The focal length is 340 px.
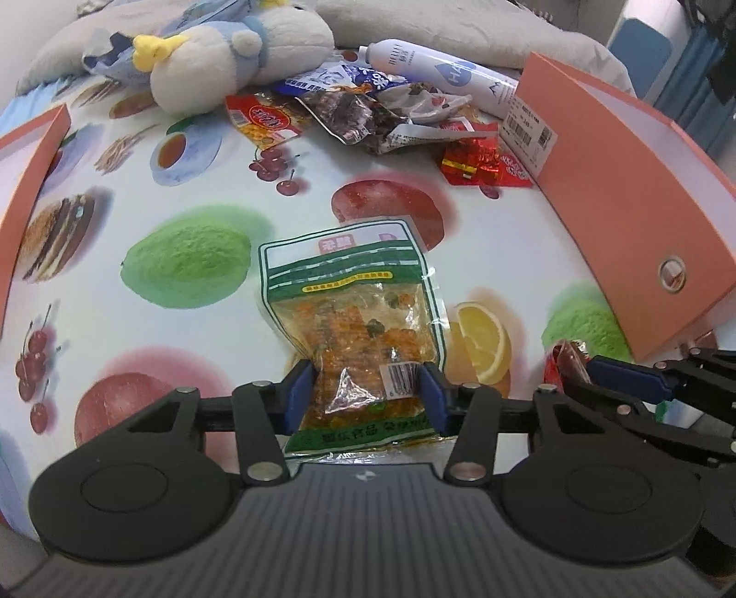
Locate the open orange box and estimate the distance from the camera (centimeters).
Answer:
[621, 206], 21.1 centimeters

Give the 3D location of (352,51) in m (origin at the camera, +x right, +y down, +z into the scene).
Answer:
(-0.023, -0.371, 0.447)

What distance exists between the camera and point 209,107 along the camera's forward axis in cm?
28.3

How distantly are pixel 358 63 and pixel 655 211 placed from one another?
429mm

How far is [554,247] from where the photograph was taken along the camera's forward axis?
264mm

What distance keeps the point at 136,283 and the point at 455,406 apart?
19.6 cm

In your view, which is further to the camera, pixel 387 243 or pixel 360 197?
pixel 360 197

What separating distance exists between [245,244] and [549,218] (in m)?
0.263

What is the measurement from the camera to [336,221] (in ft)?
0.784

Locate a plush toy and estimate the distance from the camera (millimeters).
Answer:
(238, 54), 255 millimeters

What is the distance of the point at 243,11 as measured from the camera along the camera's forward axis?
268mm

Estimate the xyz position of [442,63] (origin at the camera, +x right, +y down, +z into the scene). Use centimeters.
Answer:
(9.4, -27.9, 35.4)

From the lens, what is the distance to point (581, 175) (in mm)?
250

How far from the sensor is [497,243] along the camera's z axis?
0.254 m

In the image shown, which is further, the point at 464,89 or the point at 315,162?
the point at 464,89

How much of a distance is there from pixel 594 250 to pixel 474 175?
0.128 m

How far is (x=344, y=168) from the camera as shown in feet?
0.907

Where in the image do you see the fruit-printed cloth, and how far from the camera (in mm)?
(197, 193), 235 mm

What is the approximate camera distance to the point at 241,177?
0.826 feet

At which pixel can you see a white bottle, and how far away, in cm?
(450,69), 35.4 cm

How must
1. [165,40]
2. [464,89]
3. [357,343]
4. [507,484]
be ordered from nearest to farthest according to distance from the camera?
[507,484], [357,343], [165,40], [464,89]
